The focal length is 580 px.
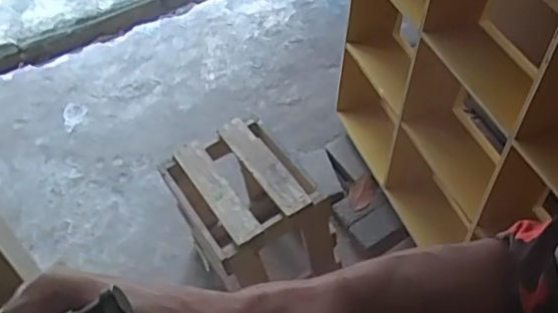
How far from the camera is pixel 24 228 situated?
201.7cm

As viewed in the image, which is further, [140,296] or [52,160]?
[52,160]

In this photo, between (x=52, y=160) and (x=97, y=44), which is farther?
(x=97, y=44)

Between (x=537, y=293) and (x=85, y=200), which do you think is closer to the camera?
(x=537, y=293)

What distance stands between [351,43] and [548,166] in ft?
2.662

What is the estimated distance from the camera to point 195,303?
241mm

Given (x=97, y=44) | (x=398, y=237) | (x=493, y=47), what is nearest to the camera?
(x=493, y=47)

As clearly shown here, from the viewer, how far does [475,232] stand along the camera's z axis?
133.7 centimetres

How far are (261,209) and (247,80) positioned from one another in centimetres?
58.6

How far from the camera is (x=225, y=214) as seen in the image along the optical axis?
1467mm

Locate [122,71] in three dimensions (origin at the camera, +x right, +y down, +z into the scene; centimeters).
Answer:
(-59.6, -32.8, 231.1)

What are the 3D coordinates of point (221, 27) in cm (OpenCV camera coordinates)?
(-22.1, -50.5, 230.9)

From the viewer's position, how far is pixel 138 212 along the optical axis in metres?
2.038

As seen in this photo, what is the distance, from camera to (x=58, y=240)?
6.527 ft

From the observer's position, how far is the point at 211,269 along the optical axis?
1.813m

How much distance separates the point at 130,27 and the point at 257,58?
0.659m

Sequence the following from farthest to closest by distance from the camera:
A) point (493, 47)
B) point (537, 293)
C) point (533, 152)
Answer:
1. point (493, 47)
2. point (533, 152)
3. point (537, 293)

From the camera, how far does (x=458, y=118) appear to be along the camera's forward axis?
1653 mm

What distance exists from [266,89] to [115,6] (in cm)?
80.5

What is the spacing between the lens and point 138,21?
8.473 feet

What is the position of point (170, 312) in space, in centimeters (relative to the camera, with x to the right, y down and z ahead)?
(-4.1, 6.0, 22.8)

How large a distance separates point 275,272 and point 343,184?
442mm

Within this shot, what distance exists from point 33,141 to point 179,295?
213.3 cm
